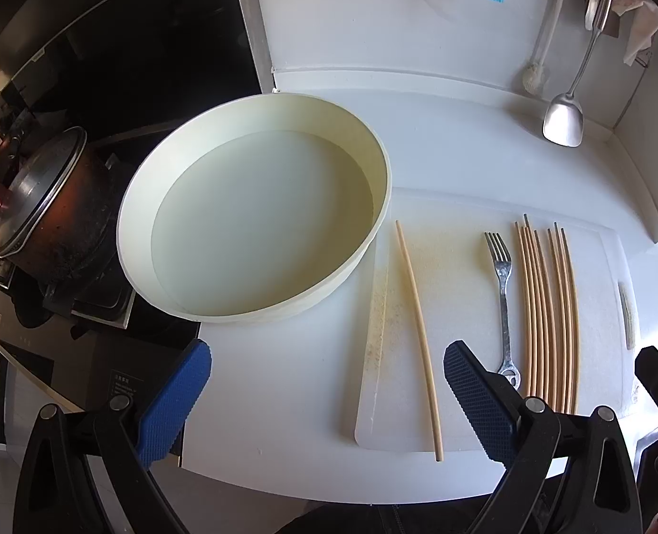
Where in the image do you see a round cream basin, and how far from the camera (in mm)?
[252, 209], 306 mm

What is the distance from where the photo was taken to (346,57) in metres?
0.394

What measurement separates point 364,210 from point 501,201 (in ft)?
0.608

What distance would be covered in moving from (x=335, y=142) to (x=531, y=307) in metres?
0.294

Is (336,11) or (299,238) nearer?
(299,238)

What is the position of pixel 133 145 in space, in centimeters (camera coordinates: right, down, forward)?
(-37.8, -23.2, 43.4)

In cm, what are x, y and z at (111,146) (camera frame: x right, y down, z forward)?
(-45.6, -25.0, 44.7)

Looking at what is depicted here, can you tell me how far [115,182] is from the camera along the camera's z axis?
0.288 meters

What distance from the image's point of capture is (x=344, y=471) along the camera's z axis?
20.7 cm

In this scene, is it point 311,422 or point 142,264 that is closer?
point 311,422

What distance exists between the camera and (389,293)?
26.9cm

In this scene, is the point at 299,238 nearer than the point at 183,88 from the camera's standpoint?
Yes

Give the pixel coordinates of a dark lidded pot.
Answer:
(38, 223)

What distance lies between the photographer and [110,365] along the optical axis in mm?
262

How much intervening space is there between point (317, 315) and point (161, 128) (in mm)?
460

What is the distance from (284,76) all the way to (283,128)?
0.166 metres

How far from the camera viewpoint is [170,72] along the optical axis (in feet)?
1.117

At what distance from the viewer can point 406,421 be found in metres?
0.219

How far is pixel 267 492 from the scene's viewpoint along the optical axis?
0.665 feet
